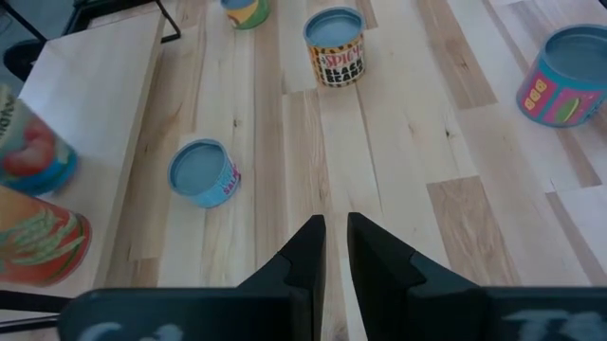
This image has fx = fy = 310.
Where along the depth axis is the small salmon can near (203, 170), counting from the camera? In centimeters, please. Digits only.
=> 31.5
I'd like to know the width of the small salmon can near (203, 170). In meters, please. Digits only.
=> 0.061
